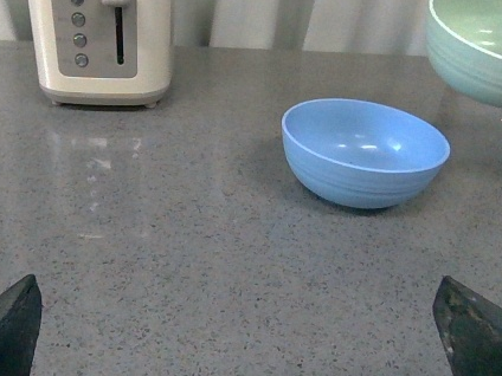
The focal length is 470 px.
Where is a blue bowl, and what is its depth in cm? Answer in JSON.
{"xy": [364, 154], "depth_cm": 44.1}
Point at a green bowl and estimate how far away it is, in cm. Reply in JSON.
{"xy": [482, 50], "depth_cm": 34.5}
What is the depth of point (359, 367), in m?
0.260
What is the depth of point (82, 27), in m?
0.479
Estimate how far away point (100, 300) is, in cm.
29.4
